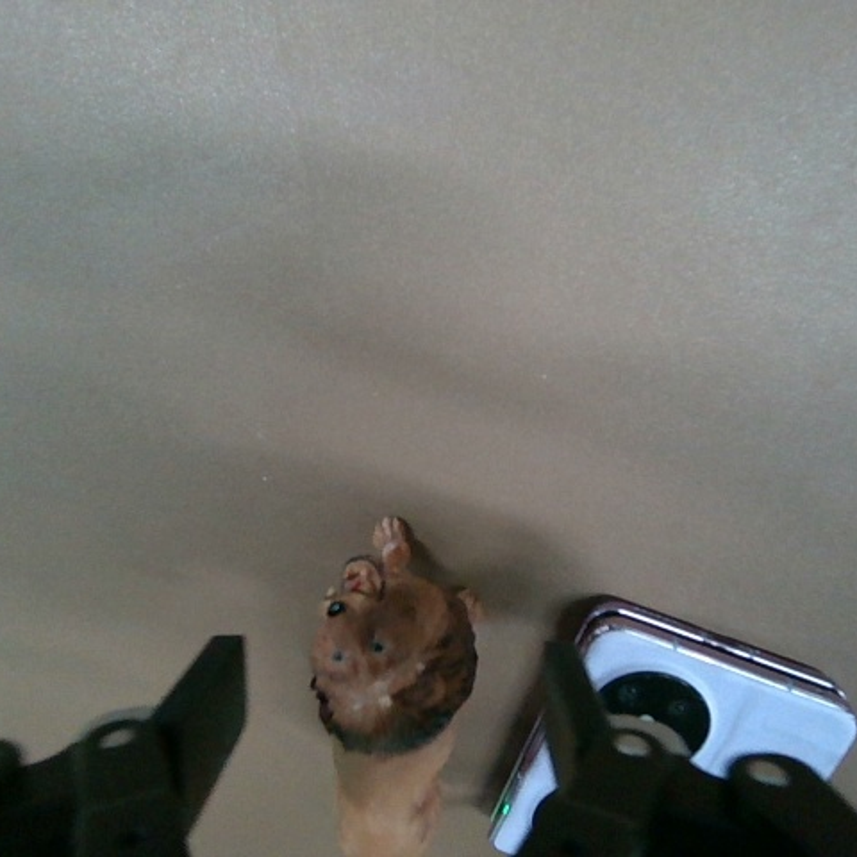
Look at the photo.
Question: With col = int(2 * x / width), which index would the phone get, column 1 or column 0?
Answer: Column 1

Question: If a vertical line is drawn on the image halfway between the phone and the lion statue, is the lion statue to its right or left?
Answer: Left

